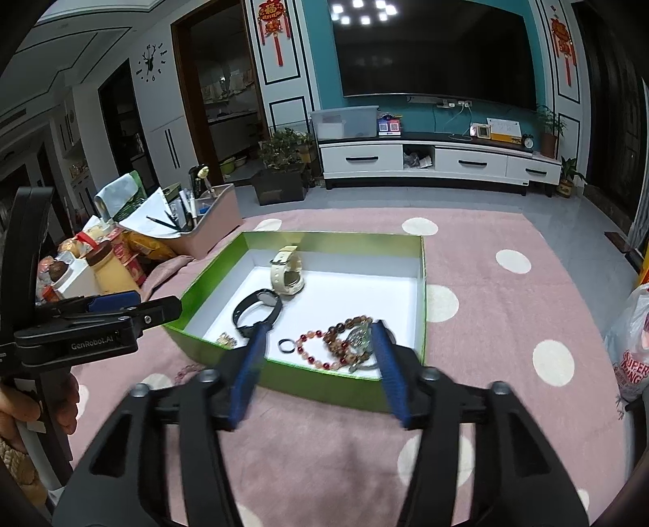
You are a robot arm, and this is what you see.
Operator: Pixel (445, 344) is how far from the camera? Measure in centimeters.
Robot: 25.1 centimeters.
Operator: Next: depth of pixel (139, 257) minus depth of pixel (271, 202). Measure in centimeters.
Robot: -140.7 centimeters.
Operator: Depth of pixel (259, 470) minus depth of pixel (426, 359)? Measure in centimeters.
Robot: -7.5 centimeters.
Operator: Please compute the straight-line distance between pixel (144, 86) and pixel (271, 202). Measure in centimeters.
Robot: 228.2 centimeters.
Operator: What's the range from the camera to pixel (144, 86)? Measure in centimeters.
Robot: 176.4 centimeters.
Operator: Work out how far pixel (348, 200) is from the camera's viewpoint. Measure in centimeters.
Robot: 170.2 centimeters.
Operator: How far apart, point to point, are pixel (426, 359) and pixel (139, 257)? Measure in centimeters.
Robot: 57.6 centimeters.
